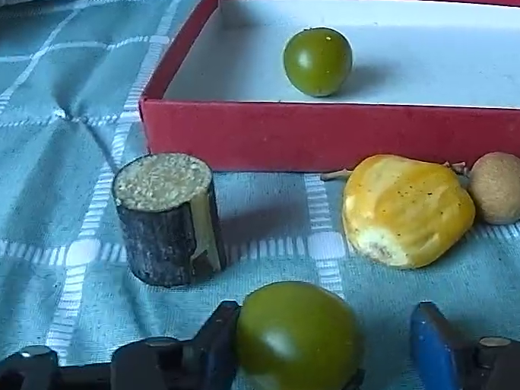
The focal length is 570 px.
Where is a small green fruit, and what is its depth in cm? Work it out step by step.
Position in the image: (318, 61)
Endpoints: (283, 62), (352, 62)
Size in pixels = 352 − 283 = 69 px
Real size ≈ 3.4 cm
Distance = focal length × real size / size in pixels = 570 × 3.4 / 69 = 28.1 cm
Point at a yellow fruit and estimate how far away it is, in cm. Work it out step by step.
Position in the image: (407, 209)
Endpoints: (342, 201), (472, 226)
Size in pixels = √((472 − 342)² + (226 − 201)²) = 132 px
Real size ≈ 4.7 cm
Distance = focal length × real size / size in pixels = 570 × 4.7 / 132 = 20.3 cm
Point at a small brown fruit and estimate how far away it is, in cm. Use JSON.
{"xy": [502, 188], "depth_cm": 20.2}
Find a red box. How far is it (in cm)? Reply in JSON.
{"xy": [410, 129], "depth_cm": 21.8}
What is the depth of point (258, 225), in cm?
21.2
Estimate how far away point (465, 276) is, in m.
0.190
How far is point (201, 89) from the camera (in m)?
0.285
